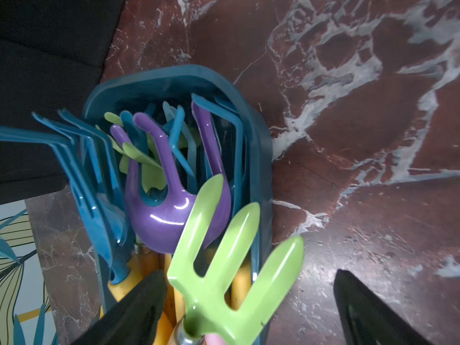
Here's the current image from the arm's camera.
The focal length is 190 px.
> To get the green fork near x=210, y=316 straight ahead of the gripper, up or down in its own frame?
down
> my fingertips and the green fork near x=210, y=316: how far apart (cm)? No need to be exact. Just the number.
5
